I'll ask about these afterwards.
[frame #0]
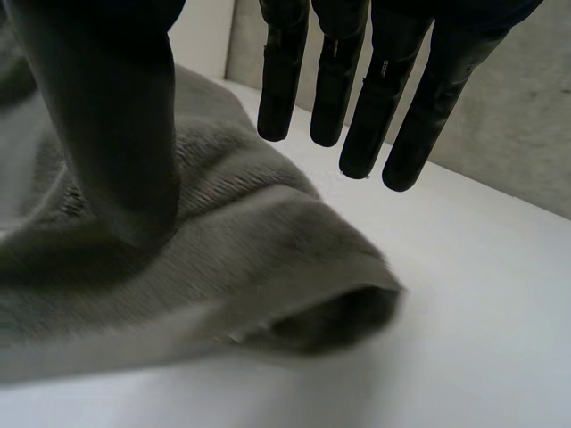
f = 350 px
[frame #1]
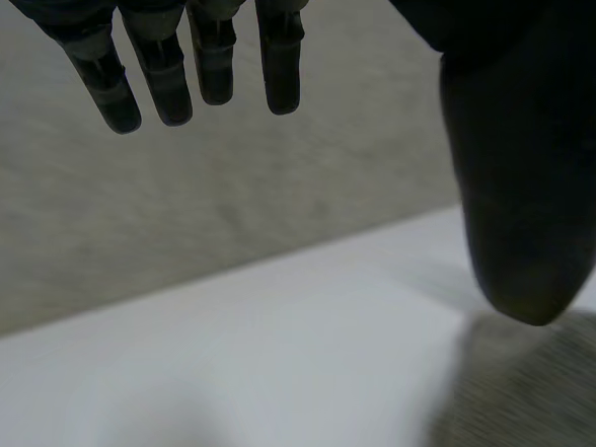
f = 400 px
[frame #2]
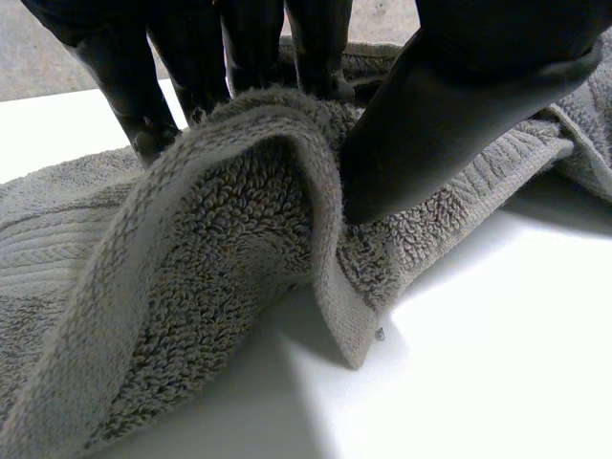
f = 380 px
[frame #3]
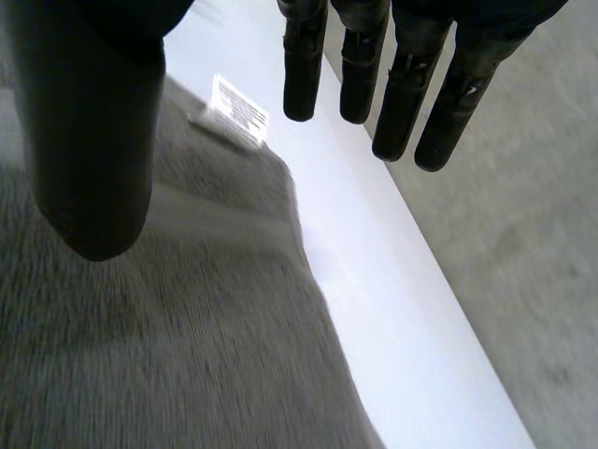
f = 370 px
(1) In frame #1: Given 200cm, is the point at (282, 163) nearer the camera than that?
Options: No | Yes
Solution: Yes
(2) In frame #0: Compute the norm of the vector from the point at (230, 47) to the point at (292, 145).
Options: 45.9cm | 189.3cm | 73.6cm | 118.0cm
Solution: 45.9cm
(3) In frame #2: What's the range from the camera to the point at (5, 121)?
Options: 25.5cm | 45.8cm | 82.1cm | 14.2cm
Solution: 45.8cm
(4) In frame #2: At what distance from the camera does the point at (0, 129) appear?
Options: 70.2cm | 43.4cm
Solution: 43.4cm
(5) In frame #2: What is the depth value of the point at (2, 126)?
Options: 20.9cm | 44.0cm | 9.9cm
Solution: 44.0cm
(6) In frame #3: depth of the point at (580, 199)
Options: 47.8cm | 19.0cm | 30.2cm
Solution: 47.8cm
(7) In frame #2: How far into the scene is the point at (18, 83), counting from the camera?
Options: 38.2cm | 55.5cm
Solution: 55.5cm
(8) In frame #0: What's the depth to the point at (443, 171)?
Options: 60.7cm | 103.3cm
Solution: 60.7cm
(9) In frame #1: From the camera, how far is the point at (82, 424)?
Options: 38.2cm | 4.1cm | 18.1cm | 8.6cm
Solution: 38.2cm
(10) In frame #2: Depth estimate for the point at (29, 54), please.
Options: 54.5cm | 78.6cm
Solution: 54.5cm
